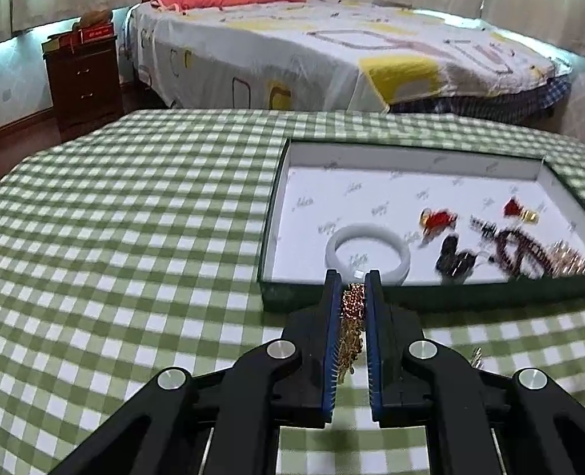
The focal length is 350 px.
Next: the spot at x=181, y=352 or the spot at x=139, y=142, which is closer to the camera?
The spot at x=181, y=352
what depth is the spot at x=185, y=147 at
About 43.7 cm
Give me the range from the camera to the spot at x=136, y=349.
About 22.1 cm
